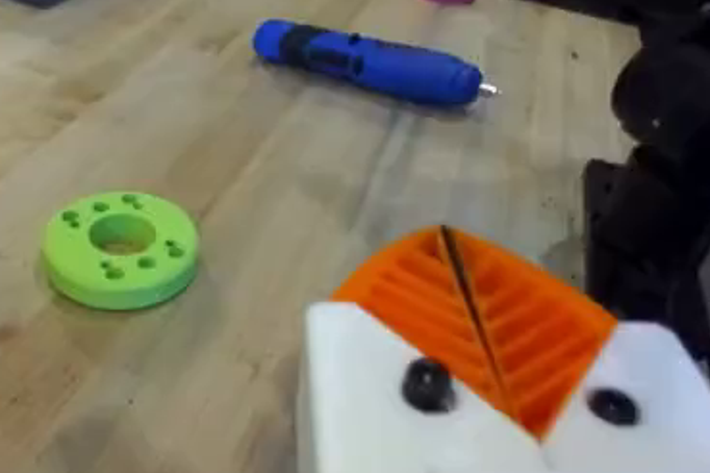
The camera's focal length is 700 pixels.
Is the blue screwdriver more than 100 mm wide, edge to edge? (yes/no)
no
What's the end-to-end length of the blue screwdriver (millimeters)? Roughly is fine.
227 mm or so.
